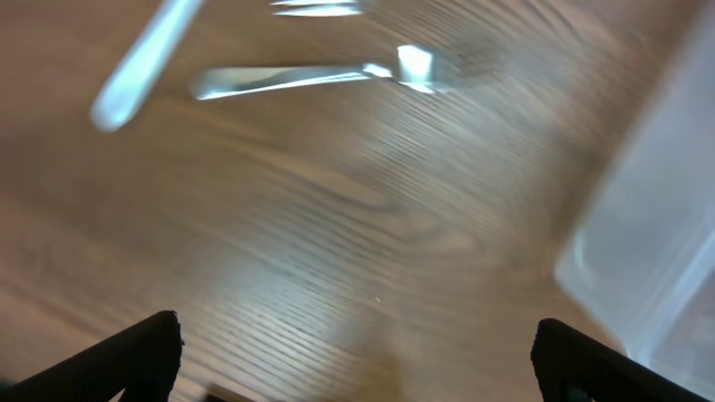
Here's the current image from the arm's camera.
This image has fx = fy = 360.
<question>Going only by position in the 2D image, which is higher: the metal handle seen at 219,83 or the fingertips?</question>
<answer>the metal handle seen at 219,83</answer>
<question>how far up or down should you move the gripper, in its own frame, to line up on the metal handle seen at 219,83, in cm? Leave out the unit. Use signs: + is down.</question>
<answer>-3.9</answer>
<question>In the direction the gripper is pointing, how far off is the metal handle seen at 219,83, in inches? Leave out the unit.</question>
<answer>6.8</answer>
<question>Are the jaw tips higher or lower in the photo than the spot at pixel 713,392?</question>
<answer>higher</answer>
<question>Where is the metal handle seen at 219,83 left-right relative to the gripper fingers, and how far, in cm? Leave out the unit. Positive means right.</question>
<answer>-8.9</answer>
